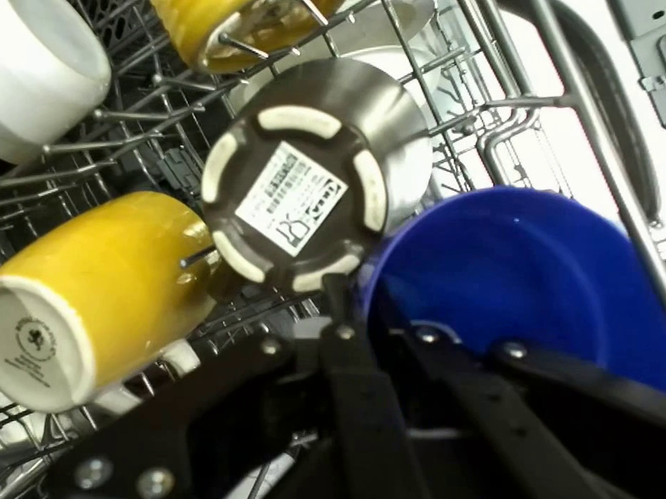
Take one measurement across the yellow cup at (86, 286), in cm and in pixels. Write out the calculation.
Physical size ~ 6.9 cm
Opposite edges: (51, 231), (140, 370)
Size in pixels = sqrt((140 - 51)**2 + (370 - 231)**2) = 165 px
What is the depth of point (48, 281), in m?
0.189
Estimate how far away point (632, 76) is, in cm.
53.8
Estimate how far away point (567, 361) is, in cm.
11.5
